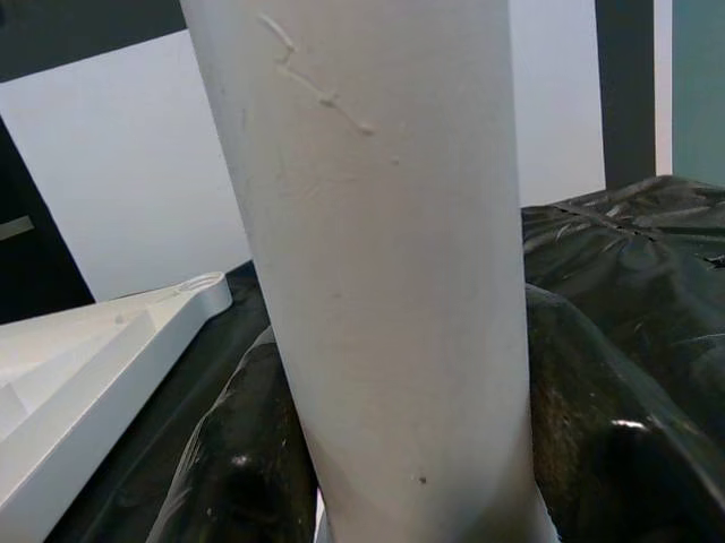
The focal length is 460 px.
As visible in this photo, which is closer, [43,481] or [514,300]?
[514,300]

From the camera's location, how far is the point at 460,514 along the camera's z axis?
0.06 m

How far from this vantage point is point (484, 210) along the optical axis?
0.184ft

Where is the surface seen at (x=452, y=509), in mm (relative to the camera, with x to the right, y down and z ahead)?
(13, 35, 62)

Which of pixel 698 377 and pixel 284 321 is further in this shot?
pixel 698 377

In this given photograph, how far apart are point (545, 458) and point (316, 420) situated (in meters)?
0.03

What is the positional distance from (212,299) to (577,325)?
378mm

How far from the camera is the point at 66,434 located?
24.1 cm

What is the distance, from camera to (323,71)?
52 mm

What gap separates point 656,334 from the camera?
0.21 m

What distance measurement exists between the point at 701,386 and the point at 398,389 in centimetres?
17.5

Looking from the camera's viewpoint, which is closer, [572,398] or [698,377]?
[572,398]

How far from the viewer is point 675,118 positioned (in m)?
0.58

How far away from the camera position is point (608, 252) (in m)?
0.33

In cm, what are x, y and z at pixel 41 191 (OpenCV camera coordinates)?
(-47.1, -9.9, 68.4)

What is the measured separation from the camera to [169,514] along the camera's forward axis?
0.05 meters

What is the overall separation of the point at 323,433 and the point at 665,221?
16.27 inches

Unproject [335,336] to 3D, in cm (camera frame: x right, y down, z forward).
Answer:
(-0.3, 1.0, 5.8)

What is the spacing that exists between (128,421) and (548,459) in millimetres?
286

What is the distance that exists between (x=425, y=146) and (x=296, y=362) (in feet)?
0.11

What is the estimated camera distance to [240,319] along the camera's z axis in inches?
15.11
